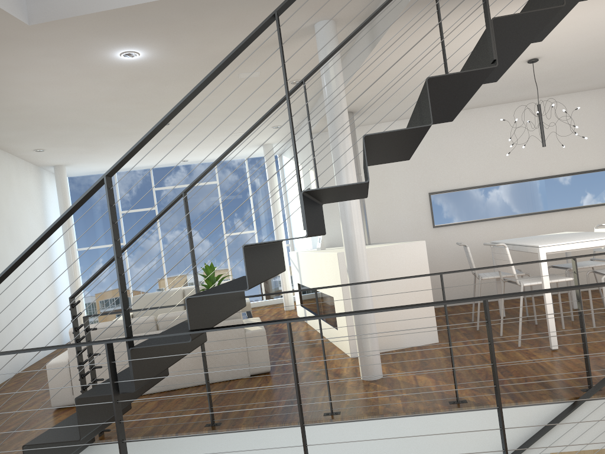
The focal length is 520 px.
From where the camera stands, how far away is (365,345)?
11.4 feet

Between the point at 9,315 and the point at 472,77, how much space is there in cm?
522

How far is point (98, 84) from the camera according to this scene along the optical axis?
13.5 feet

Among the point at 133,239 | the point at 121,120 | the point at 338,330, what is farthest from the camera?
the point at 121,120

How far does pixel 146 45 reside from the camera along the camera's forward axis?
11.5 feet

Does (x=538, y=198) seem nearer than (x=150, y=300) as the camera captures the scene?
Yes

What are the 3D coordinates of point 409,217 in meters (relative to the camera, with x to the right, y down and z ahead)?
(1.23, -0.26, 6.05)

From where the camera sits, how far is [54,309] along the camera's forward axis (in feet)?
22.4

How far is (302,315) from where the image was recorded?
6.43 m

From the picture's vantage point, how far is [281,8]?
1915 millimetres

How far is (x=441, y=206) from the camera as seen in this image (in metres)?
6.10

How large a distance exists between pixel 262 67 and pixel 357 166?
1523 millimetres

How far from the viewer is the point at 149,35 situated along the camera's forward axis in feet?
10.9

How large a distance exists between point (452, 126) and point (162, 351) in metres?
4.71

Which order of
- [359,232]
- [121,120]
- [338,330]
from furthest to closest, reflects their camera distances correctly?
[121,120] > [338,330] > [359,232]

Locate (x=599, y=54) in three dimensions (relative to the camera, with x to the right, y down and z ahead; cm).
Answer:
(250, -157, 440)

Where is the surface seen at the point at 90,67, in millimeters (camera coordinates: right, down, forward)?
(-1519, -1237, 3746)

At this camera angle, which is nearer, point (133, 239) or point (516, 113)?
point (133, 239)

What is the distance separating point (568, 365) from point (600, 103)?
12.5ft

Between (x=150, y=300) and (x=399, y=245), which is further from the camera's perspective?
(x=150, y=300)

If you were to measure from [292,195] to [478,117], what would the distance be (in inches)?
120

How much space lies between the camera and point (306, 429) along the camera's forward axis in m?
2.85

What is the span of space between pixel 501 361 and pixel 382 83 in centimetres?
241
